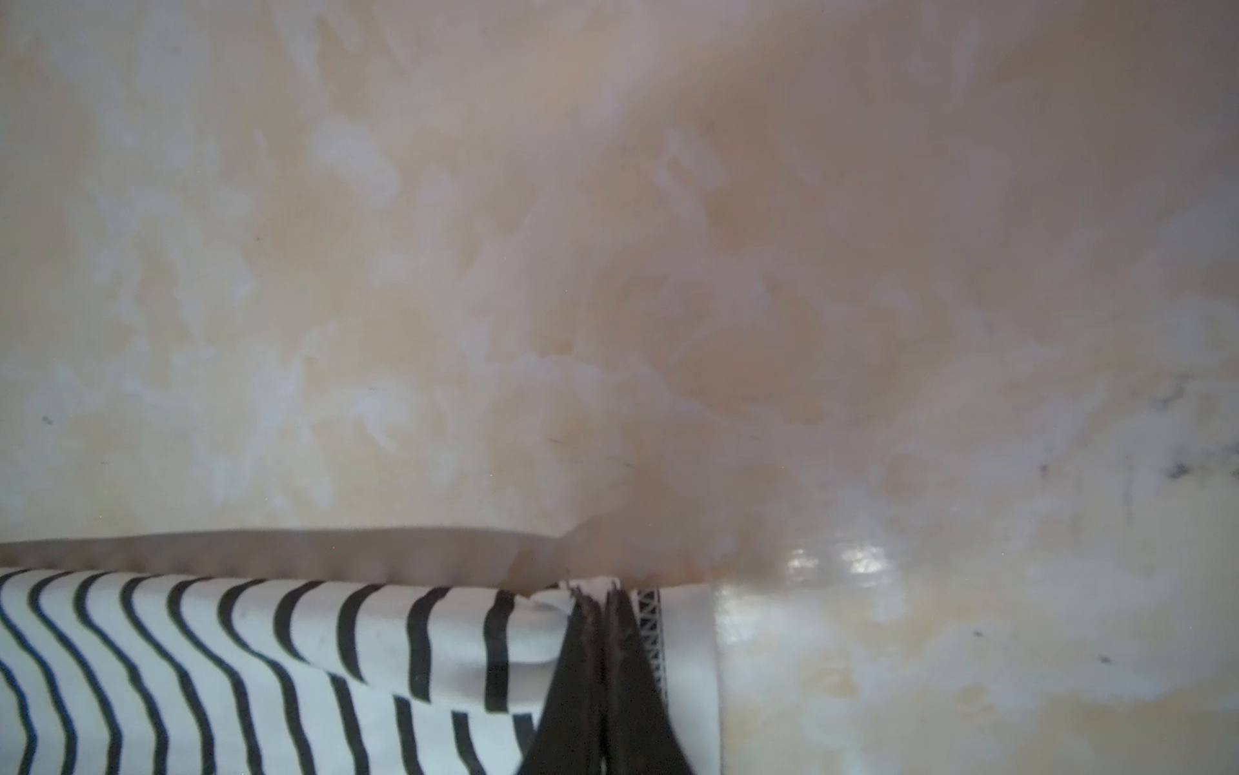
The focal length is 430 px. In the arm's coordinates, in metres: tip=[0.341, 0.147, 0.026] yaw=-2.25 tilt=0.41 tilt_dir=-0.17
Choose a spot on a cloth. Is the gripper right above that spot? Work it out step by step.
Cloth: at (161, 673)
Where the gripper would land: (611, 576)
Offset right in the image ≈ -0.138 m
Offset up in the image ≈ -0.041 m
Image right, in the arm's axes = (cos(yaw), sin(yaw)) = (cos(-2.25), sin(-2.25)) = (-0.628, -0.778)
Image up, in the arm's axes = (-sin(yaw), cos(yaw)) = (0.778, -0.628)
Move = offset right * image right + offset up * image up = -0.138 * (-0.628, -0.778) + (-0.041) * (0.778, -0.628) = (0.055, 0.133) m
Goal = tip + move = (0.341, 0.147) + (0.055, 0.133) = (0.396, 0.280) m
Distance to move = sqrt(0.055^2 + 0.133^2) = 0.144 m
Lined up (within 0.02 m)? 0.144 >= 0.02, so no
